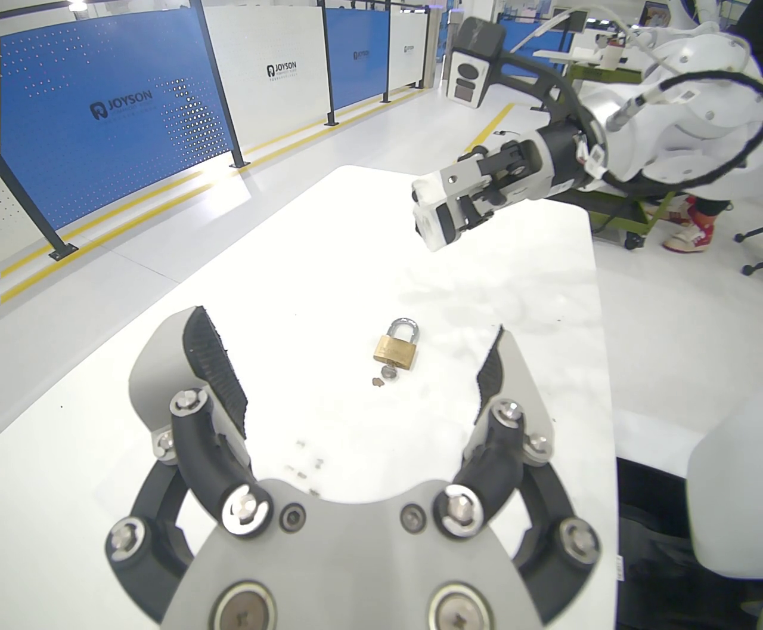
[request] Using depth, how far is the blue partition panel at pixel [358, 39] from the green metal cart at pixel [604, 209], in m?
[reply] 3.338 m
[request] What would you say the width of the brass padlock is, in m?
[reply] 0.041 m
